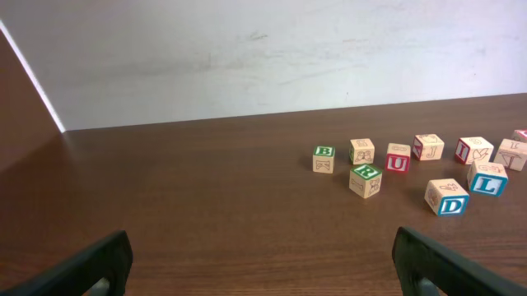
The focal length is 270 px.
> The top block @ [474, 148] closer than 70 centimetres to the fingertips? Reply YES or NO.
YES
